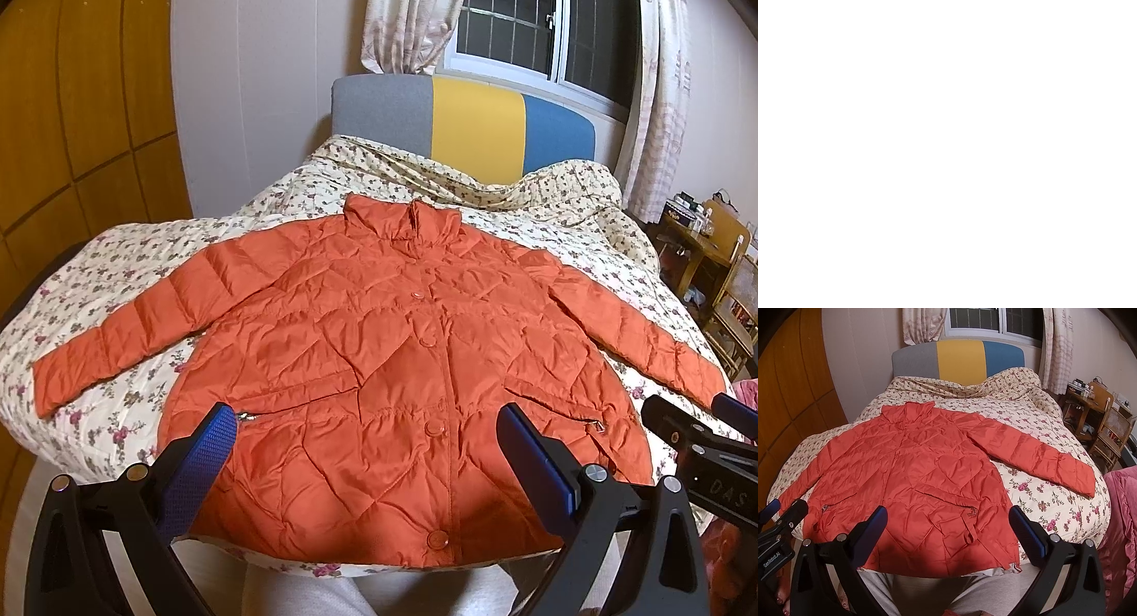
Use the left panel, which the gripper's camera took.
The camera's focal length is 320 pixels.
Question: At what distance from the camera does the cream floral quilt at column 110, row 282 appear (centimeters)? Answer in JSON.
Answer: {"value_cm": 47.1}

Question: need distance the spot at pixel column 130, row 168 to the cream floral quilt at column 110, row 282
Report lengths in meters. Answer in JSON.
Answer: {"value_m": 1.055}

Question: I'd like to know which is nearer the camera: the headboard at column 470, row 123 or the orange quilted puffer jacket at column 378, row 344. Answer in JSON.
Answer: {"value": "orange quilted puffer jacket"}

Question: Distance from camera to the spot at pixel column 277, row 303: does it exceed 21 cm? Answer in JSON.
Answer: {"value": true}

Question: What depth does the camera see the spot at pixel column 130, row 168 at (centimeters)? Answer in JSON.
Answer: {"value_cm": 105.2}

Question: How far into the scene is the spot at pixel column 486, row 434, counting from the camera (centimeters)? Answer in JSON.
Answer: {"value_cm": 25.0}

